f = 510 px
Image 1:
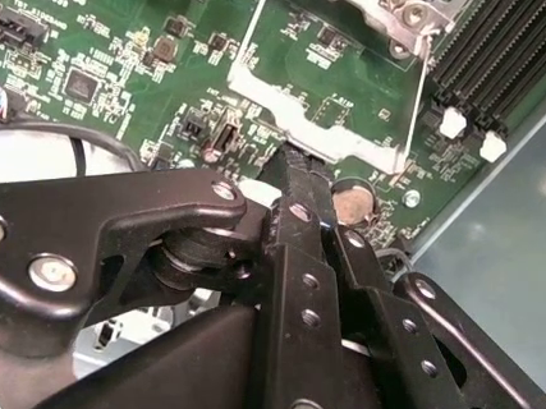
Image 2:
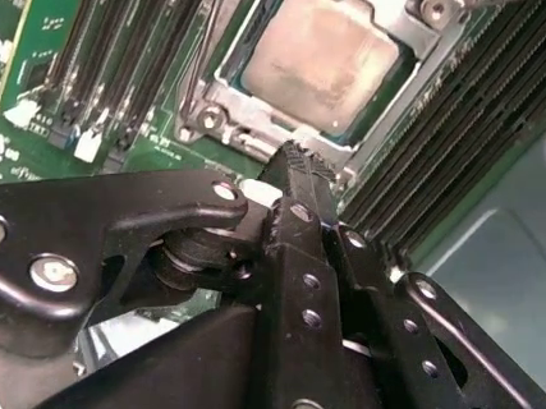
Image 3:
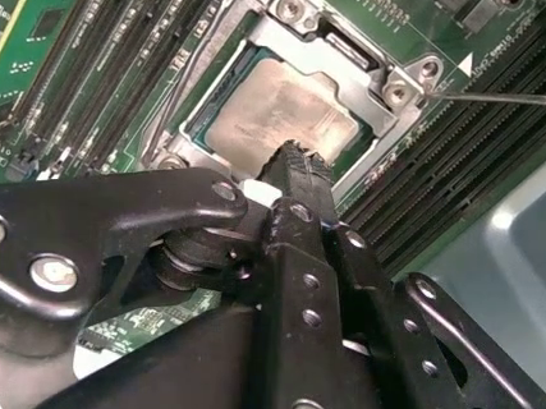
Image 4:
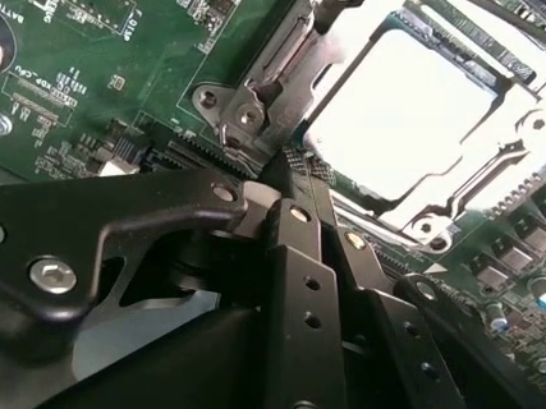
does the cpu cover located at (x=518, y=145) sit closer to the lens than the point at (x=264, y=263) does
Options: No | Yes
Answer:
No
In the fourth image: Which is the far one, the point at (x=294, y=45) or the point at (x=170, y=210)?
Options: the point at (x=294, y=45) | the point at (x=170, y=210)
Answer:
the point at (x=294, y=45)
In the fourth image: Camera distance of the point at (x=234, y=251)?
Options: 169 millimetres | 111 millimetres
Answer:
111 millimetres
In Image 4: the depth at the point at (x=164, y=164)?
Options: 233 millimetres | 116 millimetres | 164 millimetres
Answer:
164 millimetres
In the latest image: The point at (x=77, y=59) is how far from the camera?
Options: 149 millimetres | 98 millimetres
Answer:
149 millimetres
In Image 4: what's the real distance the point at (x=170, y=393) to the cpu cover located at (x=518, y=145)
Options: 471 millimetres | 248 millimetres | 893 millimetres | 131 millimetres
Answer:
131 millimetres
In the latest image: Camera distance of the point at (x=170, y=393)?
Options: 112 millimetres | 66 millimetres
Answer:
66 millimetres
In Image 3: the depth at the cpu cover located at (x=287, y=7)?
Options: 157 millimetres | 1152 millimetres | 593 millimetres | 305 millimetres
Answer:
157 millimetres
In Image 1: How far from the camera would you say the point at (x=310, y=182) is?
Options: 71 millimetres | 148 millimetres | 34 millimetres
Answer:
148 millimetres
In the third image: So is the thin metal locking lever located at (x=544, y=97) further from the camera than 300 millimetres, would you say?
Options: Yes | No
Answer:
No
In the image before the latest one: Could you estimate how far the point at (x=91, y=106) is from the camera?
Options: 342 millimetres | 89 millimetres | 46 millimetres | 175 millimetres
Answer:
175 millimetres
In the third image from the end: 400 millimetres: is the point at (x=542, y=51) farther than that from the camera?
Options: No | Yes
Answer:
No
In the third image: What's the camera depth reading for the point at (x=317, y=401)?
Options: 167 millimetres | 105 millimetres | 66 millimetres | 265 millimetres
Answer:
66 millimetres
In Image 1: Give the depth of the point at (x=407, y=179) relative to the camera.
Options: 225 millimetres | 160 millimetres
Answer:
225 millimetres
